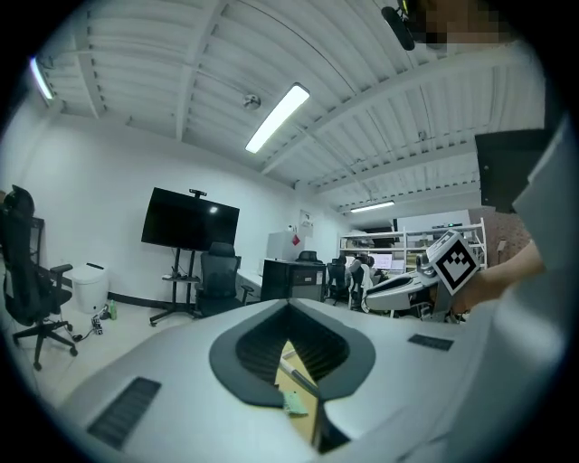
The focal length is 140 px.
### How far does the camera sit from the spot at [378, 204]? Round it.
Roughly 5.1 m from the viewpoint.

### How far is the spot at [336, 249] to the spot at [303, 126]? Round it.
About 5.3 m.

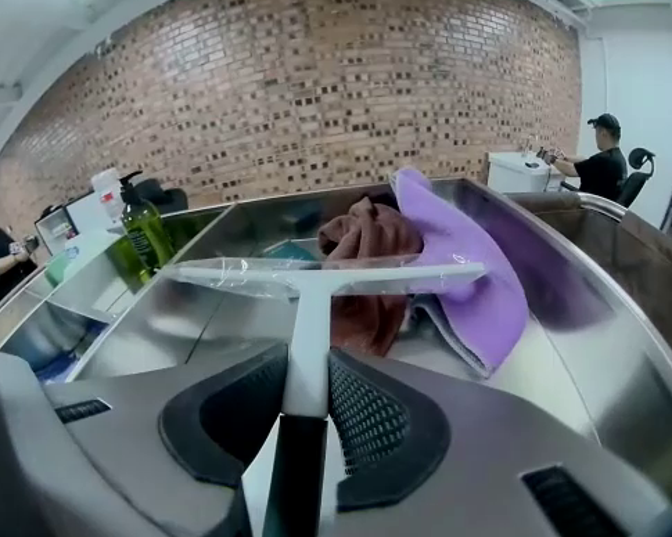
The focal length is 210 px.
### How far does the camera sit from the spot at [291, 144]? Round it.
Roughly 1.9 m from the viewpoint.

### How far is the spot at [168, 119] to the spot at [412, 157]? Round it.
About 2.7 m.

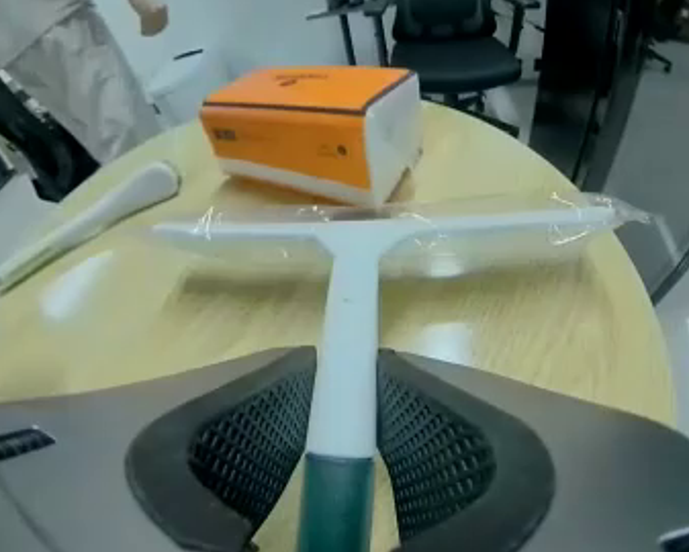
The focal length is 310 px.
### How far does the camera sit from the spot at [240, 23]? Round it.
Roughly 2.5 m from the viewpoint.

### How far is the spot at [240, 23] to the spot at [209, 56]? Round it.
About 0.5 m.

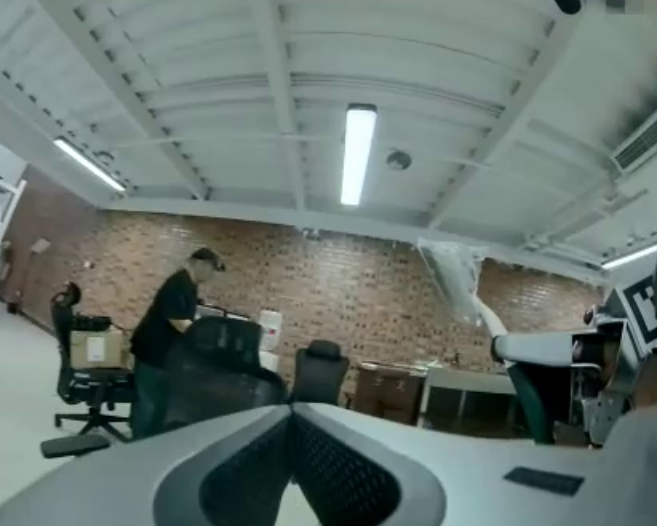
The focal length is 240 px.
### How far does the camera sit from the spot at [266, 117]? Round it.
Roughly 2.9 m from the viewpoint.

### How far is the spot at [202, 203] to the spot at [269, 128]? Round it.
About 2.4 m.

